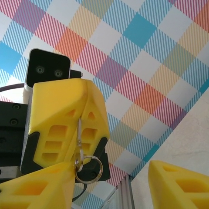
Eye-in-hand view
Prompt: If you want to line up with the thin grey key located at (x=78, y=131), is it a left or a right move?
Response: left

